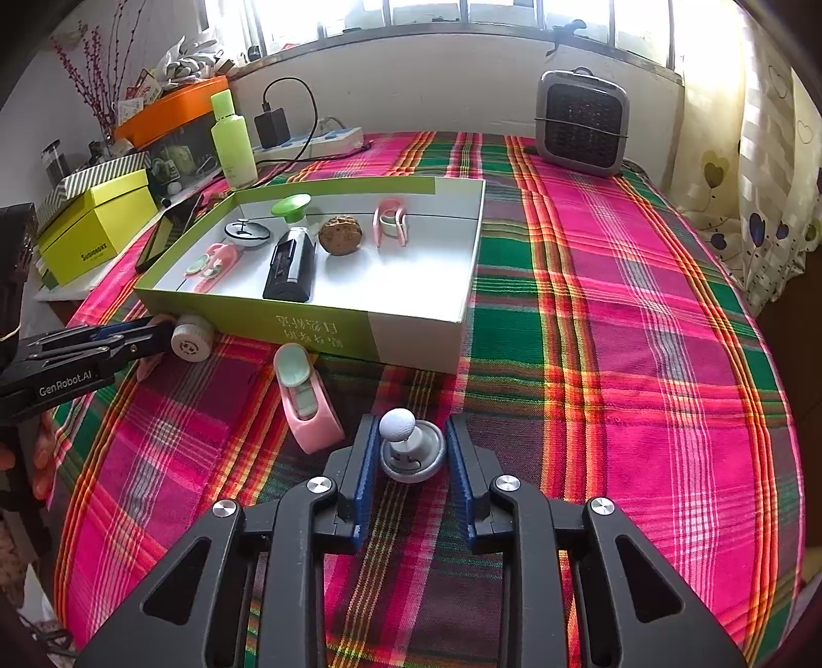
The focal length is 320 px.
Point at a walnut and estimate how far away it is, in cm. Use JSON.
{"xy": [339, 235], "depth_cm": 19.8}
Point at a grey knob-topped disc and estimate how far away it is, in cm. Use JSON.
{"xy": [409, 450], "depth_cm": 10.4}
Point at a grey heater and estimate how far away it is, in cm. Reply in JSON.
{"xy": [583, 124], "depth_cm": 26.2}
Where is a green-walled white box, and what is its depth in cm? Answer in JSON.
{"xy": [329, 321], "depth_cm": 13.6}
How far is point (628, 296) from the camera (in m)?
0.169
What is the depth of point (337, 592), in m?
0.089
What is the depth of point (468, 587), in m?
0.088
